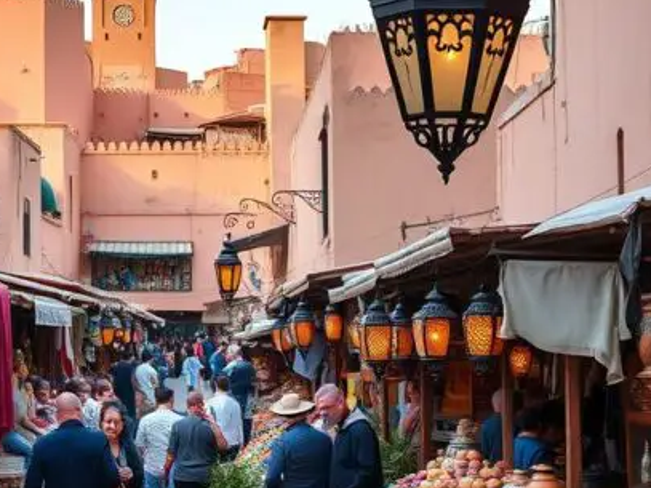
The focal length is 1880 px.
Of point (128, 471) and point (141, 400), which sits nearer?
point (128, 471)

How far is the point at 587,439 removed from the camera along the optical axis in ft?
35.7

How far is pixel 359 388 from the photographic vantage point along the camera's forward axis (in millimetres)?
18743

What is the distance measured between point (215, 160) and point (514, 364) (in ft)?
139

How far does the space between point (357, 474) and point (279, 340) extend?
11785 millimetres

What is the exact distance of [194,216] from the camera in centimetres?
5307

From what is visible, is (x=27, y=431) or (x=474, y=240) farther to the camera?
(x=27, y=431)

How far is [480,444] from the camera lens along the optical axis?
1249 cm

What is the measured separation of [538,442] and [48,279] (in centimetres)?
1716

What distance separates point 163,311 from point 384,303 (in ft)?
131

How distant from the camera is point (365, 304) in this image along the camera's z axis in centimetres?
1527

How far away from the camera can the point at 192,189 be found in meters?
53.2

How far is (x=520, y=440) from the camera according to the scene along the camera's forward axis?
1055 cm

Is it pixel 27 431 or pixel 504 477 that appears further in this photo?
pixel 27 431

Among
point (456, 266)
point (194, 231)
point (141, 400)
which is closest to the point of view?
point (456, 266)

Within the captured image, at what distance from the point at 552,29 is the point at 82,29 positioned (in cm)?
3771

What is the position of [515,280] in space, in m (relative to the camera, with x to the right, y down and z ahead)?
(0.93, 0.18, 9.35)

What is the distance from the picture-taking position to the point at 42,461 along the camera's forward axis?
418 inches

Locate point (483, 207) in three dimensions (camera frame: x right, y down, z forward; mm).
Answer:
(2131, -500, 25669)

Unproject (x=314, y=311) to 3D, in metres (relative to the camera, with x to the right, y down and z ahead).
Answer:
(-0.13, 0.76, 21.35)

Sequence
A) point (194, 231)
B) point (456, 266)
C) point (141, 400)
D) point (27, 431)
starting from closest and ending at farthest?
point (456, 266), point (27, 431), point (141, 400), point (194, 231)

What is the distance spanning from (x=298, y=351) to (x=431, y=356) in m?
9.67

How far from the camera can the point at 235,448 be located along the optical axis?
18945 millimetres
